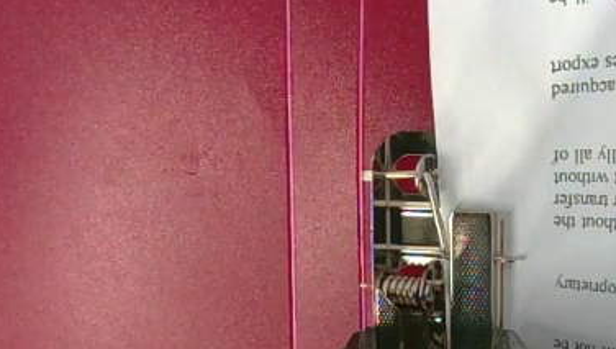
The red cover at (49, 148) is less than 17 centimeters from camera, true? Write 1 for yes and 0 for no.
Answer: 0
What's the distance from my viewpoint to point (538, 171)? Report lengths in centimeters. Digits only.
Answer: 14.0
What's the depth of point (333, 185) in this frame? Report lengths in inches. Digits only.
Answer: 7.2
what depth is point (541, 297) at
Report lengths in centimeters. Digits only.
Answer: 14.2
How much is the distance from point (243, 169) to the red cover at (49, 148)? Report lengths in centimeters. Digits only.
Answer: 7.6
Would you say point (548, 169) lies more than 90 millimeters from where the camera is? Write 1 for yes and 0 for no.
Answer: 1
